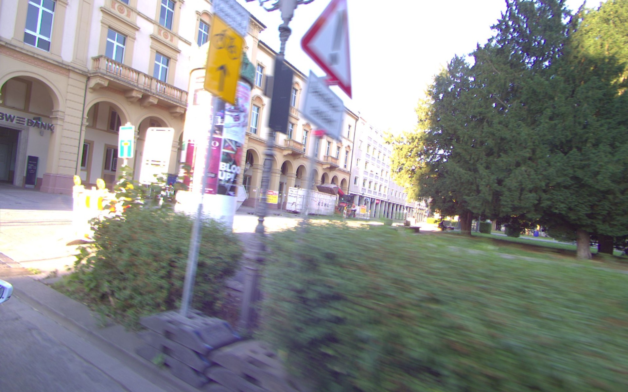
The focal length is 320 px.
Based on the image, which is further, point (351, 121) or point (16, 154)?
point (16, 154)

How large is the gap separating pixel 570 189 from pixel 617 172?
5.86ft

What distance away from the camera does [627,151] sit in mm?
11826

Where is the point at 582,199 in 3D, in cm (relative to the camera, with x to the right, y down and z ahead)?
(1122, -20, 1355)

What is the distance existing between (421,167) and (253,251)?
83.2 feet

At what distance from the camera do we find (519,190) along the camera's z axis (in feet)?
45.8

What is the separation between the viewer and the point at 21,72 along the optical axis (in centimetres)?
1669

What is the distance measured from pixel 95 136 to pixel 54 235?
20153mm

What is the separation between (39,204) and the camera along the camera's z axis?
43.4ft

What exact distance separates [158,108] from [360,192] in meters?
39.3

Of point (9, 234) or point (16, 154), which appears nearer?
point (9, 234)

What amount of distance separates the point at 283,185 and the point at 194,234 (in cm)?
4083

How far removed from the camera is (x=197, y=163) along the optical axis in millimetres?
7003

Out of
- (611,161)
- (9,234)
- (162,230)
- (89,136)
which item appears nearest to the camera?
(162,230)

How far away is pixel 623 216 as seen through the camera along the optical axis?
13745 mm

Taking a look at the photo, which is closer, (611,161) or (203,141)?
(203,141)

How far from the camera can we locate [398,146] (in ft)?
101

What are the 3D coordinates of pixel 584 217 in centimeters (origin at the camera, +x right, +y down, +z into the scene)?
(1153, 53, 1386)

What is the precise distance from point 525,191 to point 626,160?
3430 mm

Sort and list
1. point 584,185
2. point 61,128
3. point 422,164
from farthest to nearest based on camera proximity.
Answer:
point 422,164 > point 61,128 > point 584,185

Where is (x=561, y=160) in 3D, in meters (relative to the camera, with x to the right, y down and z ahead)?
(9.82, -1.71, 12.91)

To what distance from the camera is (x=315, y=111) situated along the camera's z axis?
6.81ft

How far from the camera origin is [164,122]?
23901 millimetres
